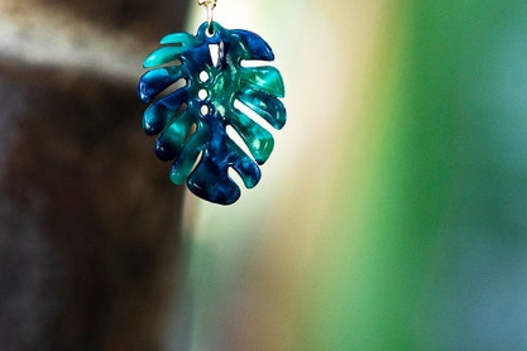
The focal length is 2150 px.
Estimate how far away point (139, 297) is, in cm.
32.6
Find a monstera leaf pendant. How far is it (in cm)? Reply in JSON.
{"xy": [212, 107], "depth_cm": 32.9}
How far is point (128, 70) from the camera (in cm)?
31.2
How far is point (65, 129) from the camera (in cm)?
30.8
